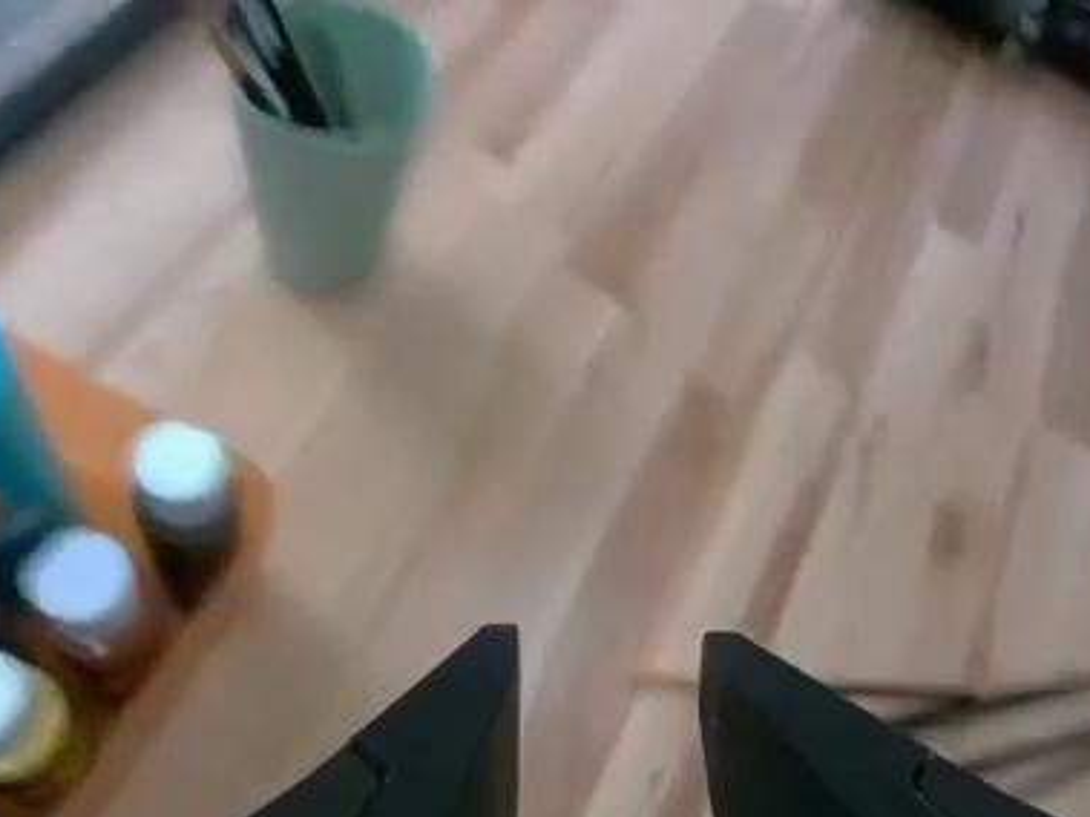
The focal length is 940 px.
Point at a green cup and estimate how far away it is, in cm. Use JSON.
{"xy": [329, 174], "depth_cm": 35.6}
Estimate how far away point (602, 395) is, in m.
0.447
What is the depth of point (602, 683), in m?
0.388
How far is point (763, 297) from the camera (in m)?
0.497
